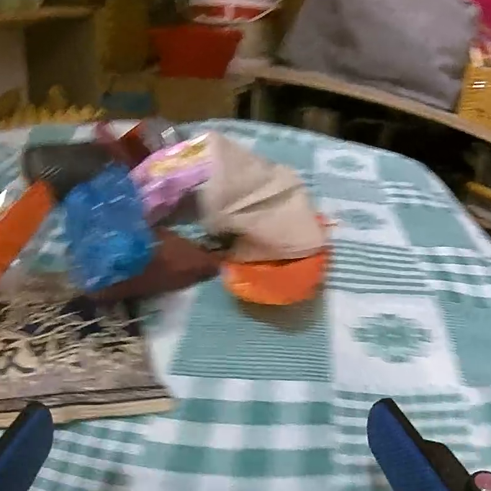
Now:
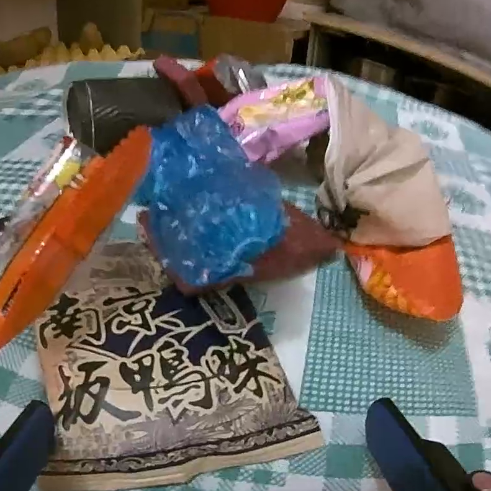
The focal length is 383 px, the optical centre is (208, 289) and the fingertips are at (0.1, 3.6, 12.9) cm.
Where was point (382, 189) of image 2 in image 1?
[254, 214]
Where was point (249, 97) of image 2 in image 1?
[159, 154]
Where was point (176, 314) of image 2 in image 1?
[77, 313]
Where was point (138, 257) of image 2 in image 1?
[57, 280]
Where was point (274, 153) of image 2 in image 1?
[175, 197]
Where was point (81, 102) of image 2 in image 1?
[35, 163]
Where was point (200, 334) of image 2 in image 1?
[91, 325]
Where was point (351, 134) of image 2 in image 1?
[226, 173]
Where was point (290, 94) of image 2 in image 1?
[193, 147]
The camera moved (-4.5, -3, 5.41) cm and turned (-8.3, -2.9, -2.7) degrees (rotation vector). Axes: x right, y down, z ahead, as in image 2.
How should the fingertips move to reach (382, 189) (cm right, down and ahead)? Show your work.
Same point in image 1: (254, 214)
Lens distortion: too large to triangulate
Depth ≈ 17.9 cm
Right of the camera ≈ 9.0 cm
Down from the camera ≈ -5.2 cm
From the fingertips = (right, down, depth) − fingertips = (9.0, -5.2, 17.9) − (0.1, 3.6, 12.9) = (8.9, -8.8, 5.0) cm
Between the fingers? no
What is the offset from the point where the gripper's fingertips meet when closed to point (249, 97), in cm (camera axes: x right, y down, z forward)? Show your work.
Same point in image 1: (159, 154)
Lens distortion: too large to triangulate
Depth ≈ 24.1 cm
Right of the camera ≈ 2.8 cm
Down from the camera ≈ -13.3 cm
From the fingertips = (right, down, depth) − fingertips = (2.8, -13.3, 24.1) − (0.1, 3.6, 12.9) = (2.7, -16.9, 11.2) cm
Between the fingers? no
